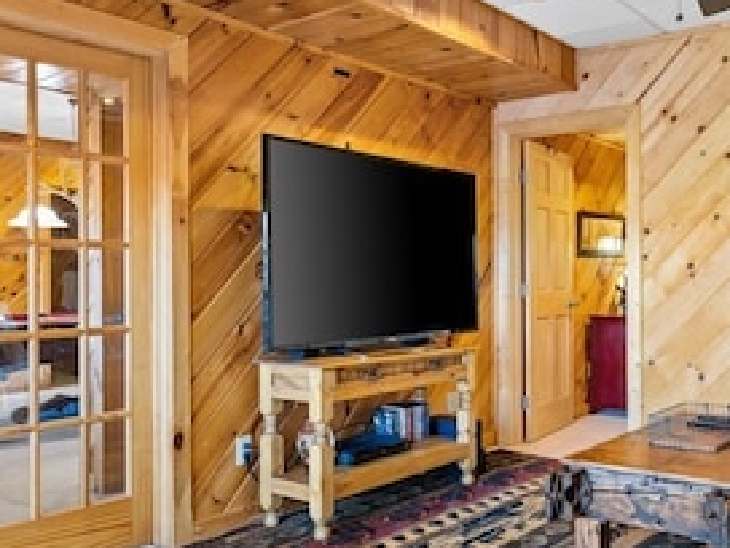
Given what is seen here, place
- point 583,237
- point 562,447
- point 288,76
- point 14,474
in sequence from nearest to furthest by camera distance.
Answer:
point 14,474 → point 288,76 → point 562,447 → point 583,237

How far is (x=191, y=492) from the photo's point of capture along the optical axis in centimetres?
346

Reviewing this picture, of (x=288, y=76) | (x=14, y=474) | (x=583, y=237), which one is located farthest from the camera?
(x=583, y=237)

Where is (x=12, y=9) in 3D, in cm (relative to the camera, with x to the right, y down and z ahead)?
(-125, -95, 297)

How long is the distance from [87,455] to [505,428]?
2709 millimetres

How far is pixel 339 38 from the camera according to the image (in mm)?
3844

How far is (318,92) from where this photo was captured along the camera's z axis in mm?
4051

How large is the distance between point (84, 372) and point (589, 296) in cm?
435

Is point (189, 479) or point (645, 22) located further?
point (645, 22)

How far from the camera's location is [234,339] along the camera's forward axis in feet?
12.1

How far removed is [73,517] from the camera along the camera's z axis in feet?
10.5

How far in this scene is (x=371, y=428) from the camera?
4218 millimetres

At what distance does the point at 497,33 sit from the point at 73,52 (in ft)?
6.77

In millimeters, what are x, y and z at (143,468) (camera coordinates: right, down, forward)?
(-916, 826, 3421)

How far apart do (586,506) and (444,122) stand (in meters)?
2.84

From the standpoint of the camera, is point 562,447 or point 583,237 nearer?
point 562,447

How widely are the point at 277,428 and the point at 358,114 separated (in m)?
1.73

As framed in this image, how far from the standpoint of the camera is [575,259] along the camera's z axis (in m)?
5.90

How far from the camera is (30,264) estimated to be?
3128 mm

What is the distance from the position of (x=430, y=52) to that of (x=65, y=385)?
2.32 m

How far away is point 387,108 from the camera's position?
4.44m

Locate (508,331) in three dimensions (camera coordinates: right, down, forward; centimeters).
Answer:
(97, 38, 505)

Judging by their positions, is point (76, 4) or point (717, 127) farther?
point (717, 127)
